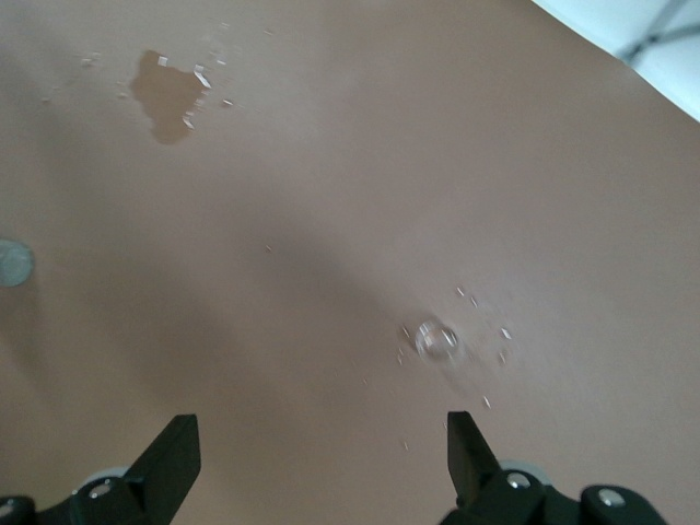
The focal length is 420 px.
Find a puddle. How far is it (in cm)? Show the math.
Location: (168, 95)
Edge pixels: (152, 132), (175, 68)
Span in pixels = sqrt((175 - 152)^2 + (132 - 68)^2) = 68 px
Real span: about 10.7 cm
Depth = focal length * real span / span in pixels = 420 * 10.7 / 68 = 66.1 cm
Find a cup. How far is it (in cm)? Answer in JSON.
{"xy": [435, 340], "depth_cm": 52.7}
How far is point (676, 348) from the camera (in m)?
0.466
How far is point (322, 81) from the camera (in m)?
0.599
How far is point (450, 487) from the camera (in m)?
0.504
